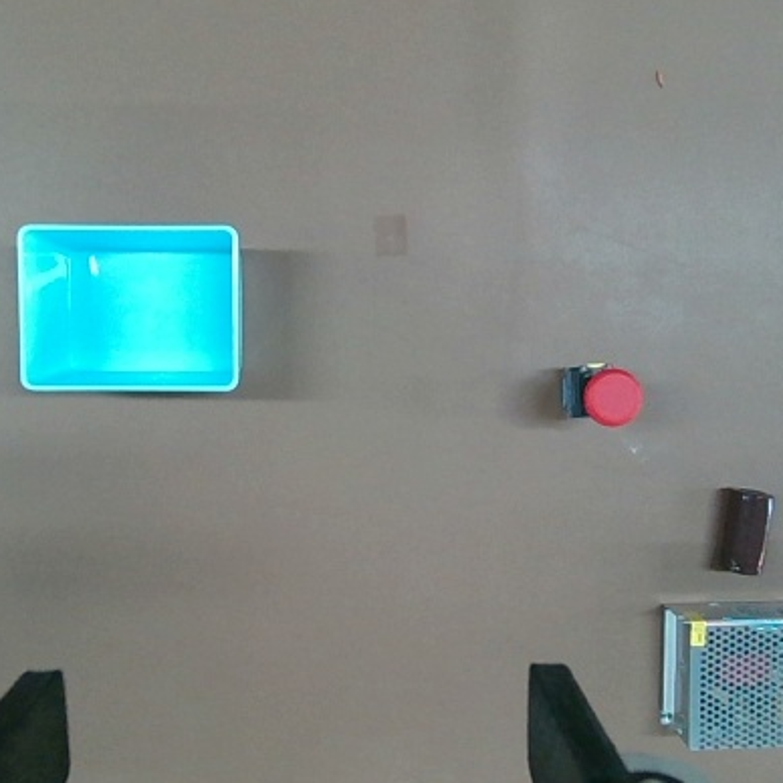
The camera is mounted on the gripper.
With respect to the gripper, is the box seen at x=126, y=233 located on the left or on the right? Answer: left
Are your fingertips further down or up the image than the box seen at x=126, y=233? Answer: down
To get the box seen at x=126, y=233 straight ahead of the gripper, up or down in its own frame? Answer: up
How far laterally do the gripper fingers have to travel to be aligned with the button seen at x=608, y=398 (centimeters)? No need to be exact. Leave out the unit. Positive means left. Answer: -18
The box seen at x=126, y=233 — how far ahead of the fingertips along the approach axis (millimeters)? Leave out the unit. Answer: 368
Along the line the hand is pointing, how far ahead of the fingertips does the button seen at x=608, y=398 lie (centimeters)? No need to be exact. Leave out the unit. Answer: 36
